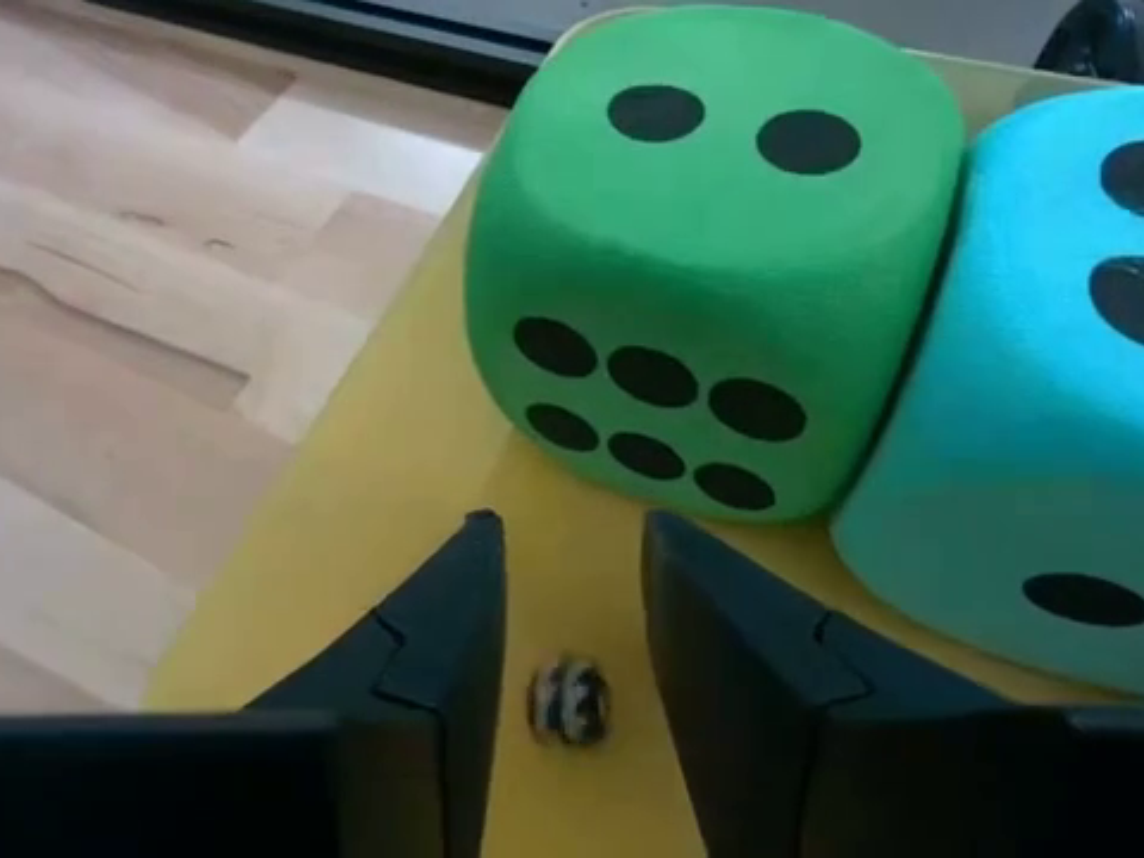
the teal die at pixel <1068, 408> distance from viewpoint: 0.105 metres
the small speckled bead at pixel <568, 699> grasp width: 0.017 metres
the green die at pixel <713, 263> z distance from camera: 0.121 metres
